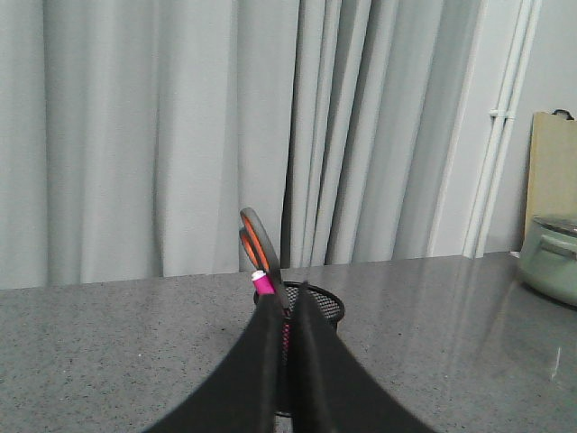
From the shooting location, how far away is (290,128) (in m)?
0.776

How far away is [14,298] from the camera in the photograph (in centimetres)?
54.6

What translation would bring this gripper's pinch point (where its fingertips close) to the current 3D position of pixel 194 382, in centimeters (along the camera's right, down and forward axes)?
(-9.2, 14.6, 31.9)

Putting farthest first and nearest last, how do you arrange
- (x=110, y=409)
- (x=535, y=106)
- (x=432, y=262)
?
(x=535, y=106) → (x=432, y=262) → (x=110, y=409)

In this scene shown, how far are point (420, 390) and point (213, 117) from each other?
441mm

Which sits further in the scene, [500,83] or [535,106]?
[535,106]

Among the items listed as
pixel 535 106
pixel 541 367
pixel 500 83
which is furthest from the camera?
pixel 535 106

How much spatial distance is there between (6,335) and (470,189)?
3.134ft

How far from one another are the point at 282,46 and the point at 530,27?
664mm

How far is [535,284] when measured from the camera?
874 mm

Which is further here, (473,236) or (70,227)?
(473,236)

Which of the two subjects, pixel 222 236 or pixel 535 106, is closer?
pixel 222 236

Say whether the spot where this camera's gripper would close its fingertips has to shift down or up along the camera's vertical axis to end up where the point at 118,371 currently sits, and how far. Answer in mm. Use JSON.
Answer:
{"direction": "down", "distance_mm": 135}

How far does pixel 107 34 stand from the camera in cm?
55.3

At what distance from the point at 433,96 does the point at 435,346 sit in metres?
0.561

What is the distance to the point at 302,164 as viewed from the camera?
2.575 feet

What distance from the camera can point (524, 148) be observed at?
115.1 centimetres

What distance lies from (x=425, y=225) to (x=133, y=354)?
733 mm

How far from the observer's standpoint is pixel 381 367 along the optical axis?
0.513 meters

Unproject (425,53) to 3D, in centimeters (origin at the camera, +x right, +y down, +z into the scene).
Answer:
(26.8, -28.3, 87.5)

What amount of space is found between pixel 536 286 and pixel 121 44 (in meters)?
0.841

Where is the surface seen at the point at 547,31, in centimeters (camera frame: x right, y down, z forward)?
(63.0, -40.7, 109.2)

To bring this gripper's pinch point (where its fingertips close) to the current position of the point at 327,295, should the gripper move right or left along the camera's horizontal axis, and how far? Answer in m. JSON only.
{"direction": "right", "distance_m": 0.040}

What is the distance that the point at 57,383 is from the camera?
40.6 centimetres

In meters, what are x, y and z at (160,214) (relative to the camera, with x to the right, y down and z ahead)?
(-0.194, 0.024, 0.670)

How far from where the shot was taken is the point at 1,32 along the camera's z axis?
488mm

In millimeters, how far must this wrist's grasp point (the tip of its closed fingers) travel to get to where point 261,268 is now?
317
